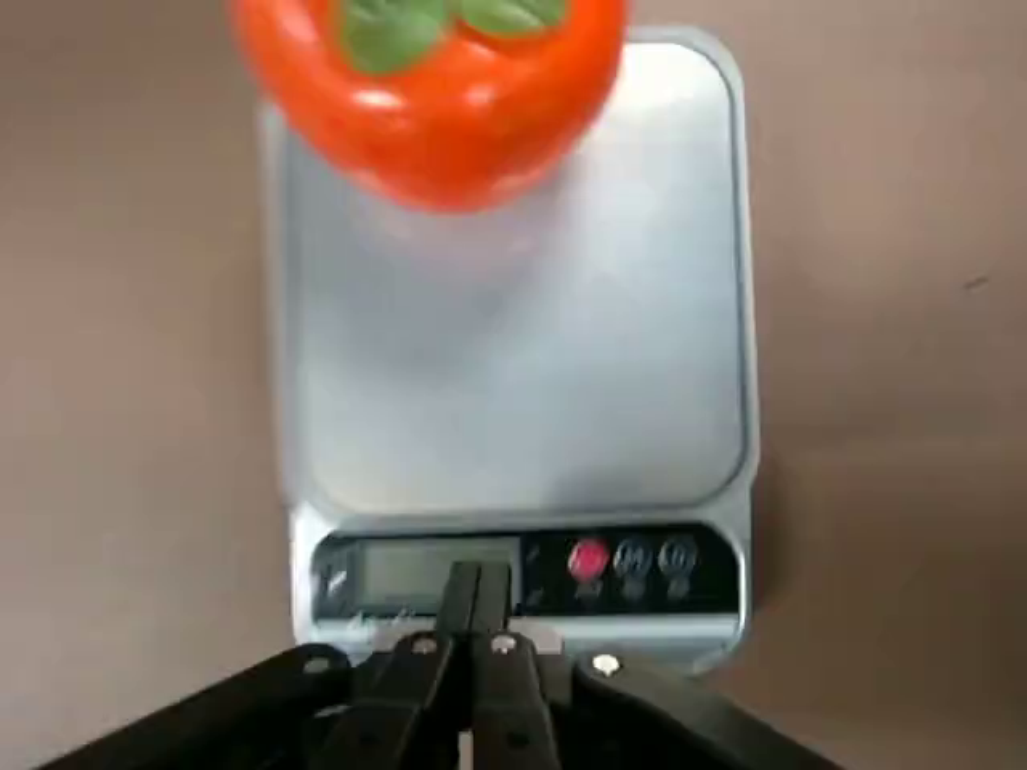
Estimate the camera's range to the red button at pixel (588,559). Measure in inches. About 8.1 inches.
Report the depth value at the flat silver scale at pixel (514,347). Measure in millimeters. About 192 millimeters.
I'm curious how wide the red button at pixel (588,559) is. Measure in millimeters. About 13 millimeters.
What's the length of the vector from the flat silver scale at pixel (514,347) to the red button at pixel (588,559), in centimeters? About 7.5 centimeters.
